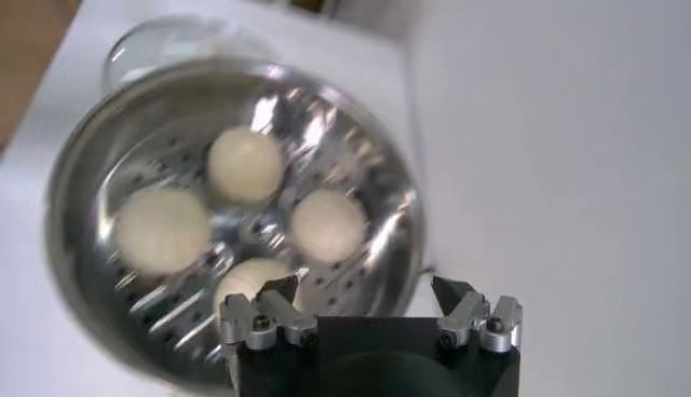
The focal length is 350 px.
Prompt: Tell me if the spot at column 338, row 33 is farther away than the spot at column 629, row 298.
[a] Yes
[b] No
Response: a

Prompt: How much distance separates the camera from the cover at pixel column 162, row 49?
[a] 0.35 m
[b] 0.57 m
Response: b

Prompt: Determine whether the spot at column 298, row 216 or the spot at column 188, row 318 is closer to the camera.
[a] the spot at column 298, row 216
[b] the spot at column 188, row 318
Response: b

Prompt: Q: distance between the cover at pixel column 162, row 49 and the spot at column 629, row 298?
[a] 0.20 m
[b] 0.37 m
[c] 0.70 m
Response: c

